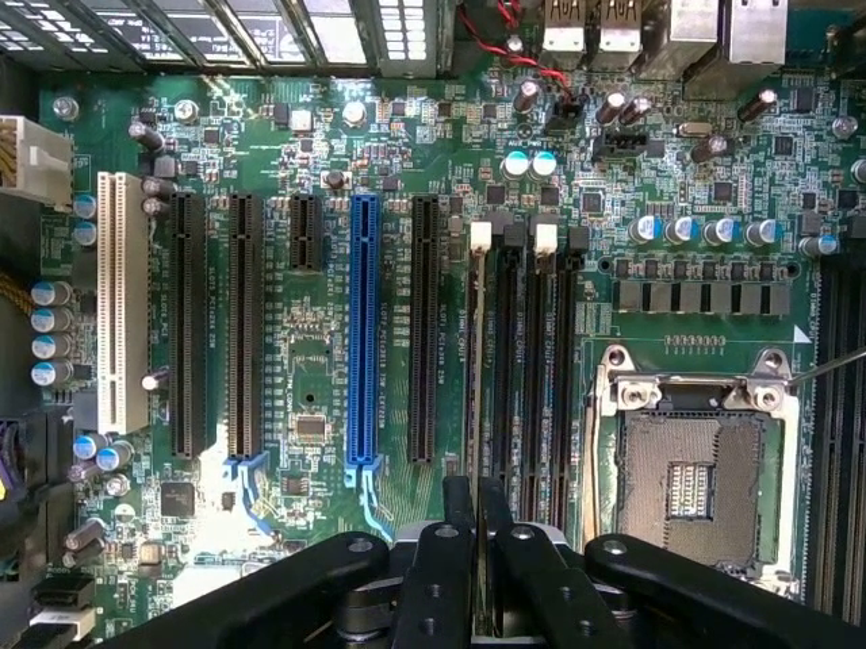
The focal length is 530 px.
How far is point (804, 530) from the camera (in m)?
0.190
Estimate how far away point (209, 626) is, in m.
0.075
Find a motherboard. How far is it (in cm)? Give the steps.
Location: (380, 287)
Endpoints: (67, 356), (819, 334)
Span in pixels = √((819 − 67)² + (356 − 334)²) = 752 px
Real span ≈ 26.7 cm
Distance from the camera = focal length × real span ÷ span in pixels = 530 × 26.7 ÷ 752 = 18.8 cm
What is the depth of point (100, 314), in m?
0.171
